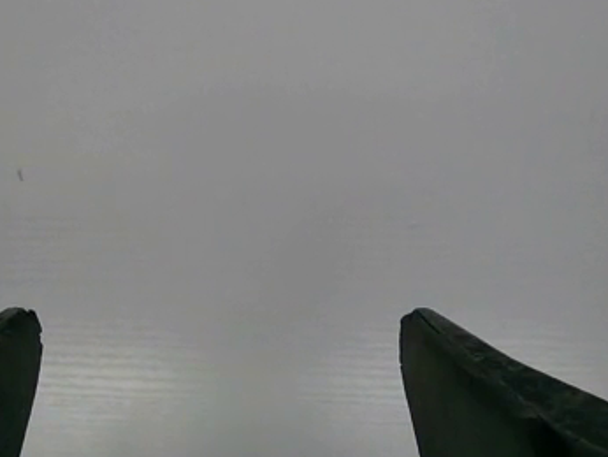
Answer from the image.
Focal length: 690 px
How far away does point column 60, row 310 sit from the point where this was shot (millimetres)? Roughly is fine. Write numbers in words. Three hundred thirty-one millimetres
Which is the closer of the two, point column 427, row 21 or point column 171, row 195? Point column 171, row 195
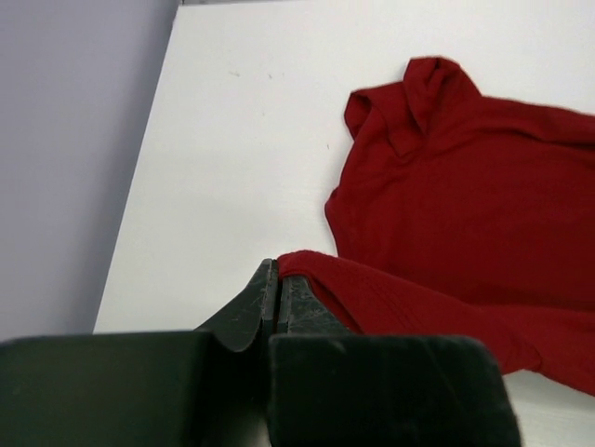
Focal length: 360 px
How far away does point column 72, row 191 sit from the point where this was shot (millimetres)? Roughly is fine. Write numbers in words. Four hundred sixty-five millimetres
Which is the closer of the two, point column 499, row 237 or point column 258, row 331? Point column 258, row 331
